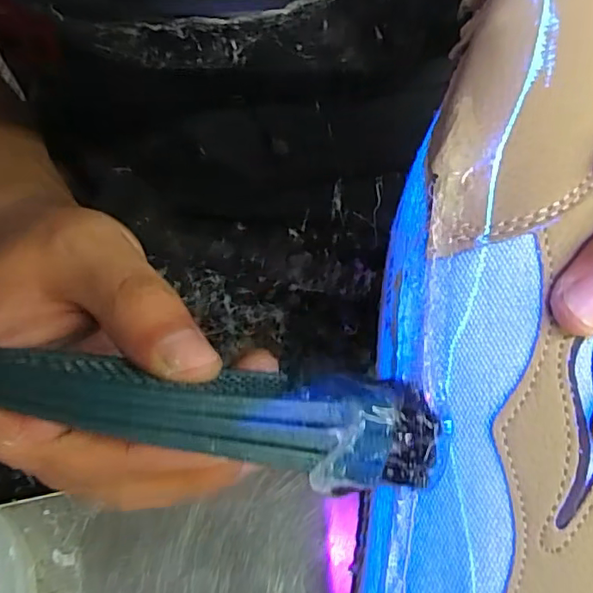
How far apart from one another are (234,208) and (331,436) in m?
0.22

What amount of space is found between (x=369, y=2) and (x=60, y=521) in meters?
0.24

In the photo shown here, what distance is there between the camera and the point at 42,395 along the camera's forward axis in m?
0.14

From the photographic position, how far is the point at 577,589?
136 millimetres

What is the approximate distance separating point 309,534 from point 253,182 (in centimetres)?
18.7

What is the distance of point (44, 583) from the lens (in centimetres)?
22.7

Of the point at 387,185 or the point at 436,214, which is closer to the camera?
the point at 436,214

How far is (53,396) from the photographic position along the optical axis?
143 millimetres

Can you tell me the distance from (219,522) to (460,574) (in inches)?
4.86

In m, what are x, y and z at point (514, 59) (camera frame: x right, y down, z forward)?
(0.059, -0.063, 0.146)

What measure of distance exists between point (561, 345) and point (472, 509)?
0.164ft

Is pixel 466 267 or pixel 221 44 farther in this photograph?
pixel 221 44

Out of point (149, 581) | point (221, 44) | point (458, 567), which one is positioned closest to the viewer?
point (458, 567)

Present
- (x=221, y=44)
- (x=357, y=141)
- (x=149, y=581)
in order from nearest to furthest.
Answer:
1. (x=221, y=44)
2. (x=149, y=581)
3. (x=357, y=141)

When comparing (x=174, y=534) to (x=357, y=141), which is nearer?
(x=174, y=534)

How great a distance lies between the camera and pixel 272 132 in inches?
11.74

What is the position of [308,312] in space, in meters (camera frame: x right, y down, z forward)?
(0.009, 0.011, 0.345)

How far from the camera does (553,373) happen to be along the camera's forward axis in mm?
139

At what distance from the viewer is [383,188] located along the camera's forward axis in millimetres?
332

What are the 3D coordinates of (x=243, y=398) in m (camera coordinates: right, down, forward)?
(-0.014, 0.029, 0.152)

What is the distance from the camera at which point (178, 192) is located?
0.33 meters

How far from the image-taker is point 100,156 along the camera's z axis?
0.34m

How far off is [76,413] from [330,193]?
8.68 inches
